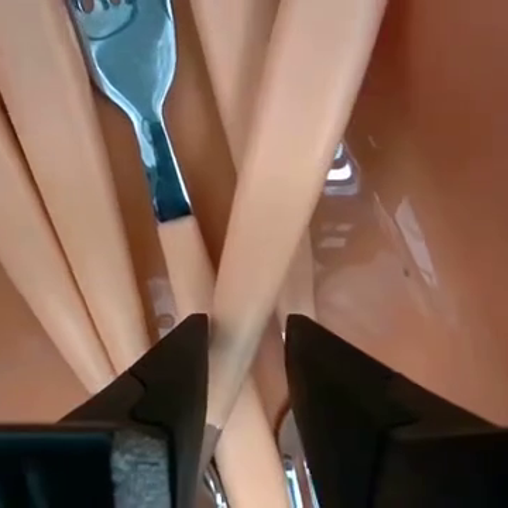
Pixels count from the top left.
1. Tell me whether the orange-handled utensil seen at x=291, y=184 is above or below the gripper axis in the wrist view, and how far.
A) down: 3.5 centimetres
B) up: 3.5 centimetres
B) up: 3.5 centimetres
2. So how far away from us is the orange handle seen at x=240, y=332 in this picture?
A) 21.4 centimetres
B) 40.9 centimetres
C) 5.8 centimetres
D) 11.2 centimetres
D) 11.2 centimetres
3. The gripper needs to line up with the orange-handled utensil seen at x=291, y=184; what side-to-side move does that take (cm)?
right: 0.8 centimetres
